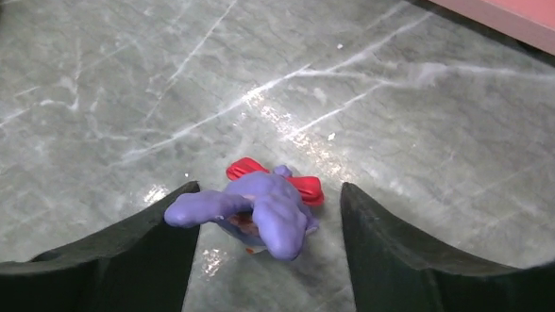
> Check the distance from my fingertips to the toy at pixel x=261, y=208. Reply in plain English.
Distance from the fingertips to the toy at pixel x=261, y=208: 1.9 in.
